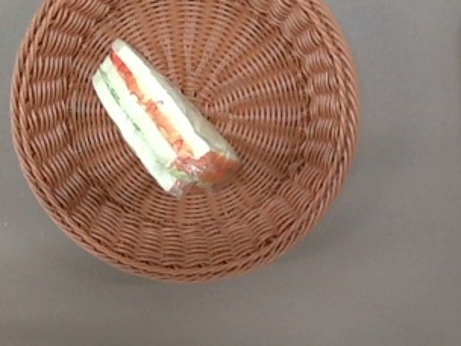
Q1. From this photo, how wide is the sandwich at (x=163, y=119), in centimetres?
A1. 5.8 centimetres

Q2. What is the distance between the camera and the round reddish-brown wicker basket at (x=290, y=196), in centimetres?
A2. 53.7 centimetres

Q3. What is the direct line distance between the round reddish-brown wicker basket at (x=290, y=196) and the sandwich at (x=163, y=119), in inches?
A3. 5.9 inches

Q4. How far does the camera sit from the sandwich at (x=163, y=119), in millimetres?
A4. 450 millimetres

